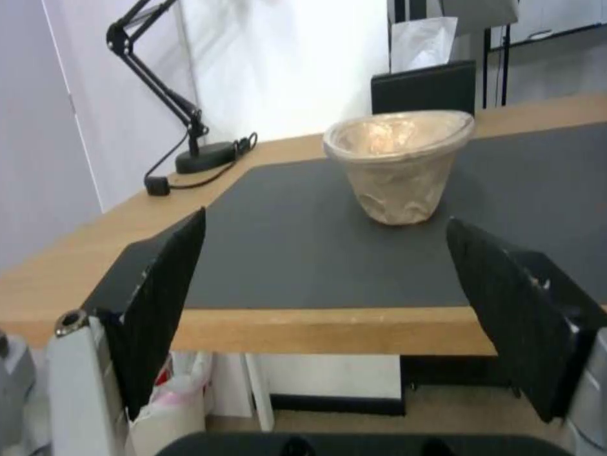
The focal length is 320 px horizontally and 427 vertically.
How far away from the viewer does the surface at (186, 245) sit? 10.9 cm.
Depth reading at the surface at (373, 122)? 41.7 cm.
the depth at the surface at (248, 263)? 31.5 cm.
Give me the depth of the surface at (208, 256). 34.4 cm.
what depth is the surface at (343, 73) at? 79.2 cm.
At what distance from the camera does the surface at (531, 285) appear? 8.1 cm.
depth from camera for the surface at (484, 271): 10.0 cm.
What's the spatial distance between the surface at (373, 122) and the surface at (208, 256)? 24.7 cm.
